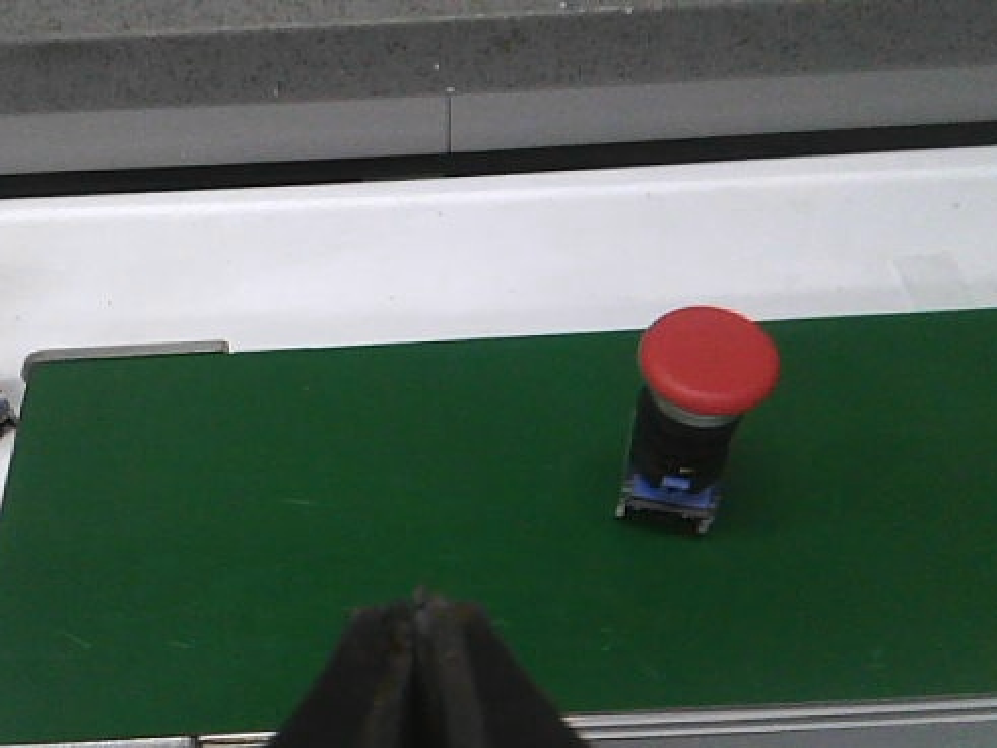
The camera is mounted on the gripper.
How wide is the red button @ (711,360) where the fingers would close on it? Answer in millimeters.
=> Just about 38 millimeters.
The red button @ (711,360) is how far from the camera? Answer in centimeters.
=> 28.1 centimeters from the camera.
